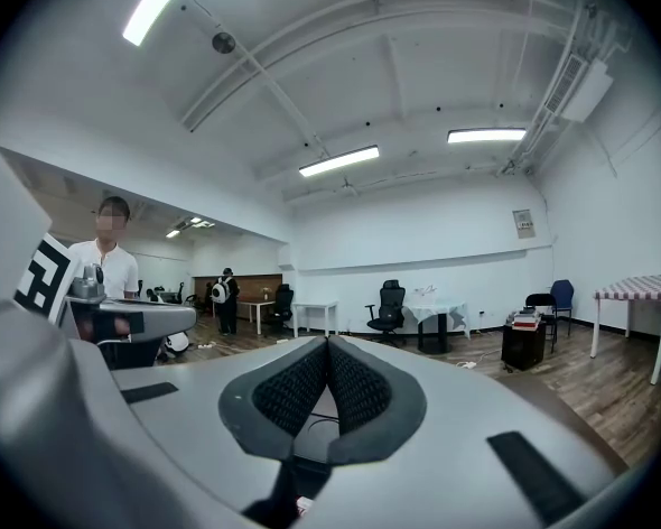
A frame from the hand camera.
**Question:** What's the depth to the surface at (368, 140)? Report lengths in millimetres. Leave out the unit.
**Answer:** 2608

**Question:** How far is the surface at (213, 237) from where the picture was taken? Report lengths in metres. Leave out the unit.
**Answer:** 6.145

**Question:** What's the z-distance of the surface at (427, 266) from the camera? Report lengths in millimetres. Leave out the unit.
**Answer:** 3259

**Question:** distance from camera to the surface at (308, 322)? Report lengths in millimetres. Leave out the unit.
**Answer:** 4279

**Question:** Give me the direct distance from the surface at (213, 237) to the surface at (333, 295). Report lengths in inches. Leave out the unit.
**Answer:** 222.1

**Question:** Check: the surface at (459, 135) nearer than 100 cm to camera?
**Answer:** No.

